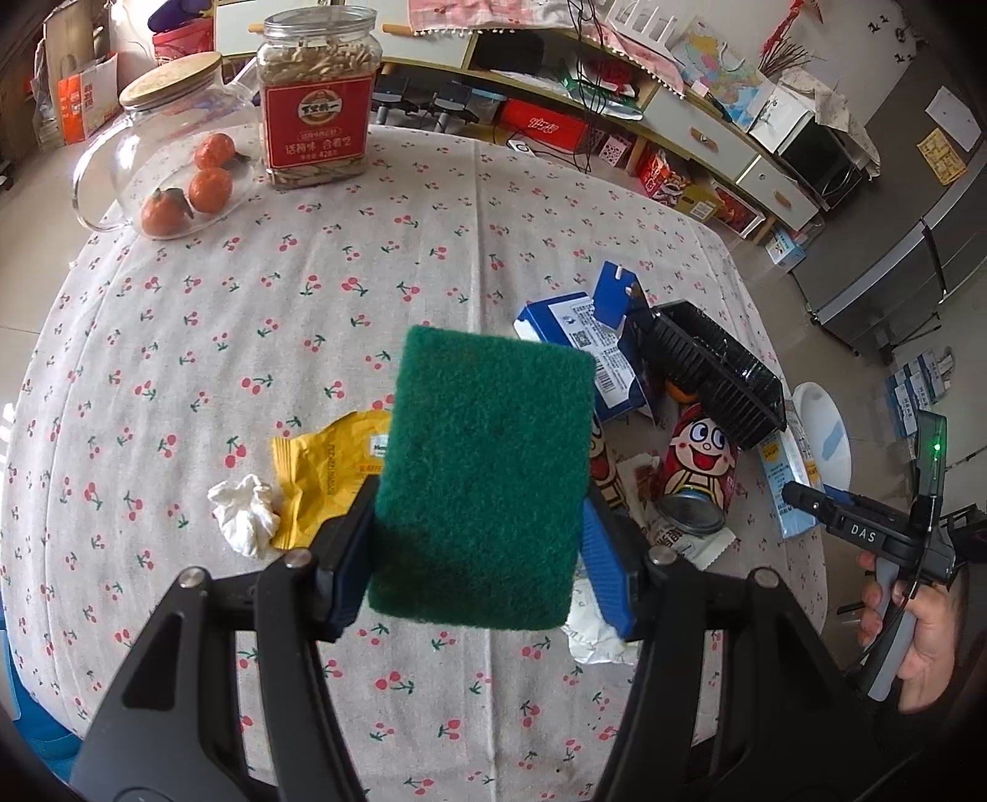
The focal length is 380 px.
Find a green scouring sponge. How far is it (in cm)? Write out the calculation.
Pixel: (485, 475)
Opposite edges: (382, 469), (584, 495)
Span in the image = sqrt((584 - 382)**2 + (495 - 469)**2) = 204 px
Real span ~ 5.5 cm
Depth = focal length * real span / span in the image = 380 * 5.5 / 204 = 10.2 cm
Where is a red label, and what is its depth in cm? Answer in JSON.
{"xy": [317, 107], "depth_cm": 20.2}
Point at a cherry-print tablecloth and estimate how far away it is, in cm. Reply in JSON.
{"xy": [308, 296], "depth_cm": 22.2}
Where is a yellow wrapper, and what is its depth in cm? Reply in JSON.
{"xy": [326, 475], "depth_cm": 17.1}
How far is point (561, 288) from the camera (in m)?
0.292
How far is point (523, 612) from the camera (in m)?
0.091
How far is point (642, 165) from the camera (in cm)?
108.7
